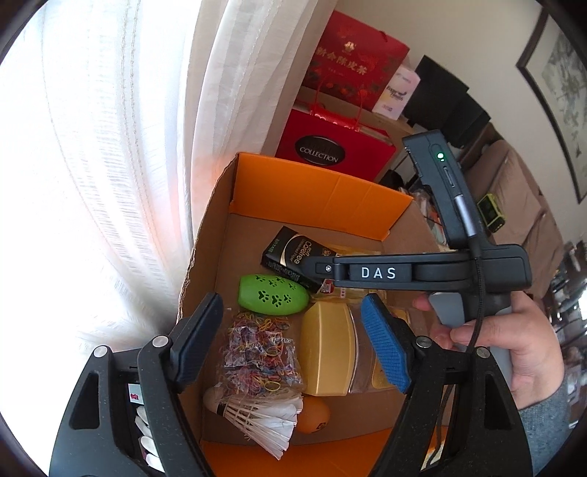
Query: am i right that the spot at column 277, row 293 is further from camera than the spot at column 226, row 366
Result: yep
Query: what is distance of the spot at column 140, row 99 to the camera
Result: 8.7 centimetres
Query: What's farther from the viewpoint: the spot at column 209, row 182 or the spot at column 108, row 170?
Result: the spot at column 209, row 182
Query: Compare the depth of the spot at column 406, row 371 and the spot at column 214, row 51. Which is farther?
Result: the spot at column 214, row 51
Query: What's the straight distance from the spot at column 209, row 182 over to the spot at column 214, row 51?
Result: 13.7 centimetres
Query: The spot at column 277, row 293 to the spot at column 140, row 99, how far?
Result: 19.8 centimetres
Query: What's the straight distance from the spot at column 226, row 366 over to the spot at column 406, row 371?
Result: 15.7 centimetres
